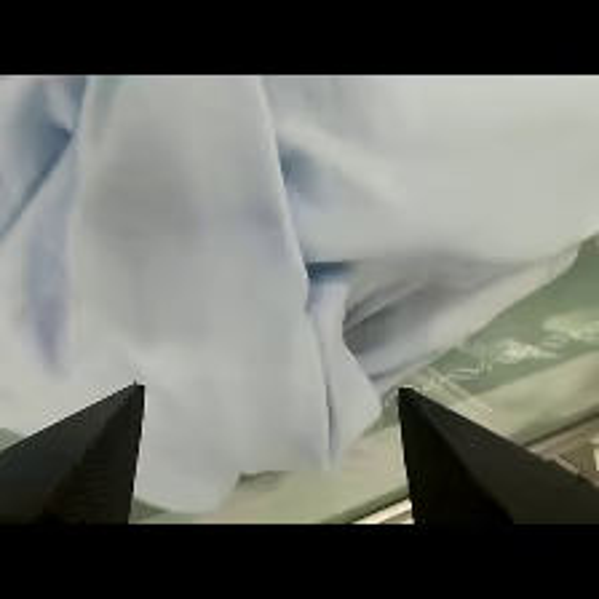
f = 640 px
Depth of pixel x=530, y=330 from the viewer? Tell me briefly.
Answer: About 37.4cm.
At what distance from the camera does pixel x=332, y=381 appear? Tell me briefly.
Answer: I'd say 31.2cm.
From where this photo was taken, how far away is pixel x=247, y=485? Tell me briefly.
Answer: I'd say 34.9cm.
